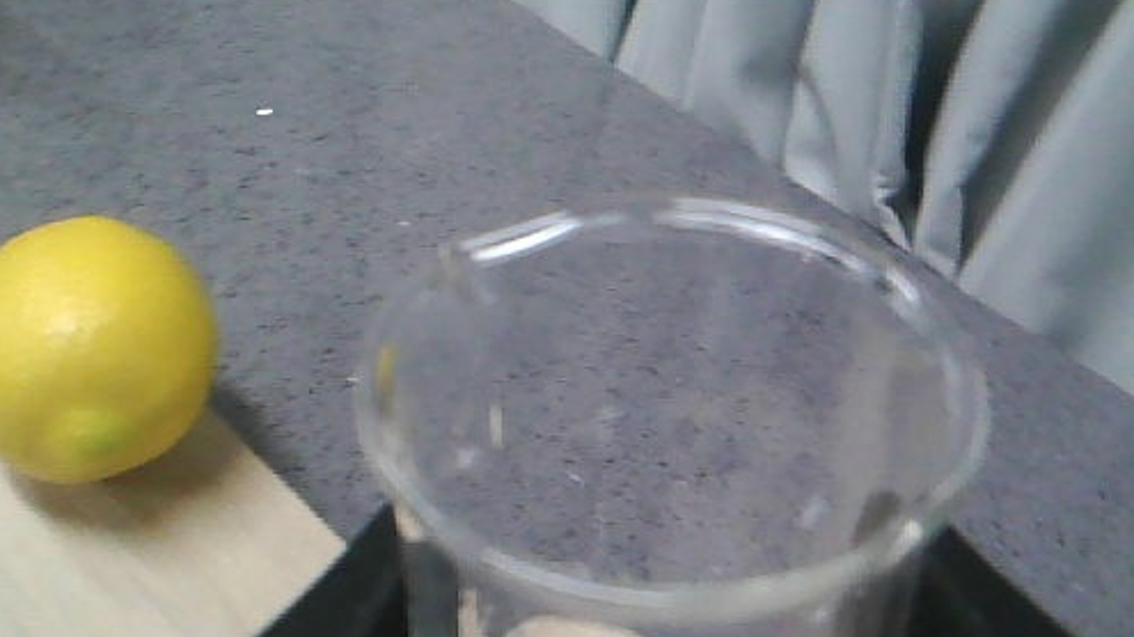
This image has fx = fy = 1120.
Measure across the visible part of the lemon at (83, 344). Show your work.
Physical size ≈ 7.1 cm
Opposite edges: (44, 225), (125, 470)
Size in the image = sqrt((125 - 44)^2 + (470 - 225)^2) = 258 px
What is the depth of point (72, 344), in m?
0.278
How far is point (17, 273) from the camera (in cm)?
29.1
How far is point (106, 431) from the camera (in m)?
0.283
